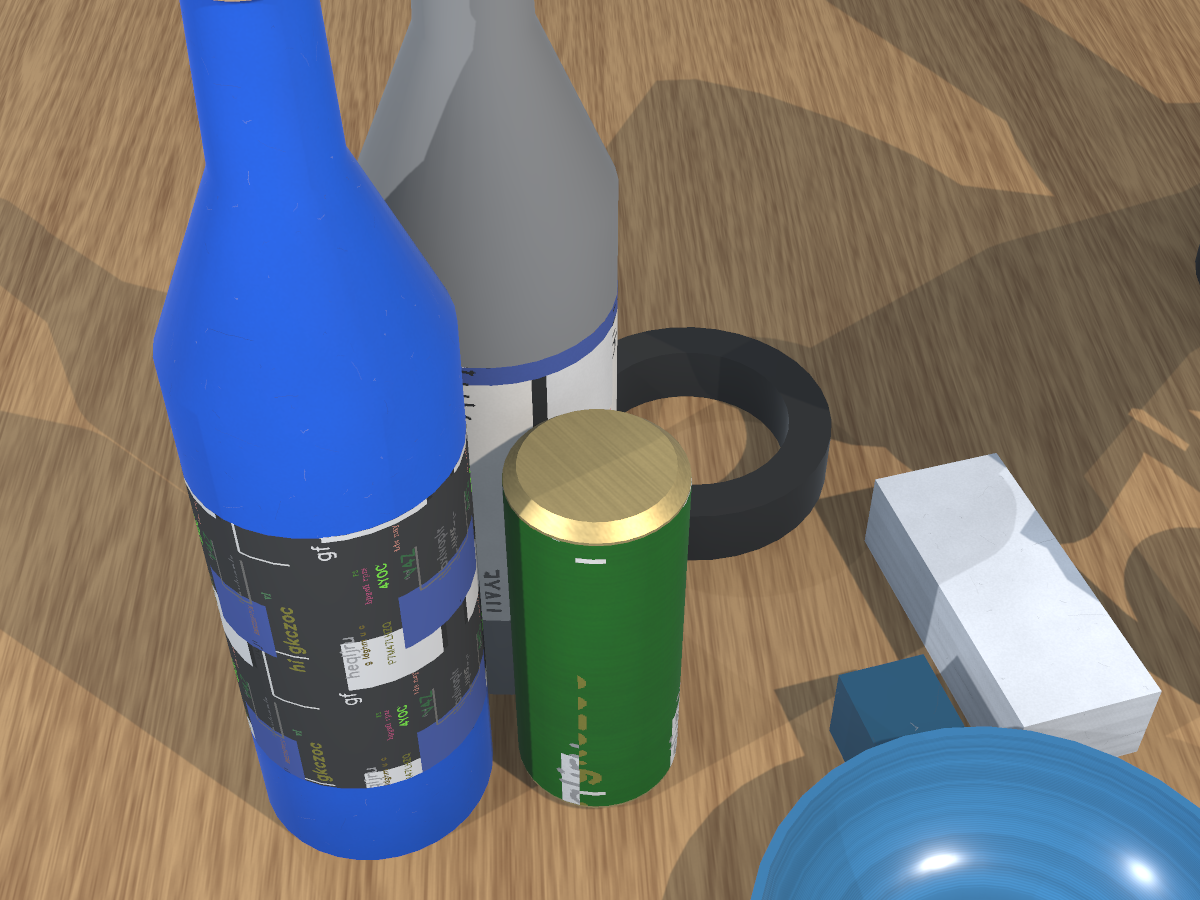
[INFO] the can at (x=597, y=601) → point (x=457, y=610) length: 0.04 m
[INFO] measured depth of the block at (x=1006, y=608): 0.52 m
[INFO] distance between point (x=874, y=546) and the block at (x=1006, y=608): 0.07 m
